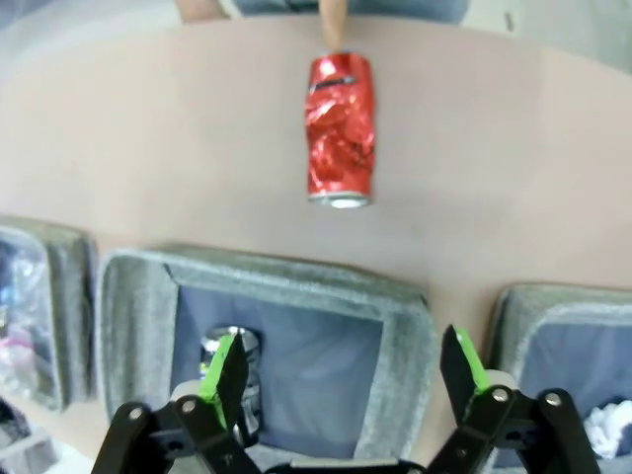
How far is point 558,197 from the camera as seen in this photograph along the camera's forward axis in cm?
28.1

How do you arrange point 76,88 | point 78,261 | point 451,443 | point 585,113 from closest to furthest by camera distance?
point 451,443
point 585,113
point 78,261
point 76,88

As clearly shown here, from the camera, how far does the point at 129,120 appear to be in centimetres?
36.9

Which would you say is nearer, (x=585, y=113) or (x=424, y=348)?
(x=424, y=348)

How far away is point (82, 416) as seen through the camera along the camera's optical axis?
39.8 centimetres

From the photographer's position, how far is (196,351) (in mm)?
348

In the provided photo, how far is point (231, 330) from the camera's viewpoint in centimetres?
33.8

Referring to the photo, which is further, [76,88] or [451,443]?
[76,88]

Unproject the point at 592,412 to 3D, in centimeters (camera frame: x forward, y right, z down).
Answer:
(26.7, 28.8, 17.4)

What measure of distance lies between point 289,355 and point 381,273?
4.50 inches

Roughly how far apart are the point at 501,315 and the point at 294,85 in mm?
285

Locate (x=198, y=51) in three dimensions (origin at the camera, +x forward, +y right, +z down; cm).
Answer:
(34.9, -12.8, -21.3)

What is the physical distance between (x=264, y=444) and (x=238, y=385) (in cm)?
25.3

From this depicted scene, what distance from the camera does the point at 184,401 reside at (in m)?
0.107

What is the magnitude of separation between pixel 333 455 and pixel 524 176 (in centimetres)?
32.5

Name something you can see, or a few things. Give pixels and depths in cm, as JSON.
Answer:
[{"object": "red can", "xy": [338, 143], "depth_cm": 27.8}]

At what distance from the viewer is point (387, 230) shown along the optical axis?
0.314 metres

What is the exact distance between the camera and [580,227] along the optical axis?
0.277 metres
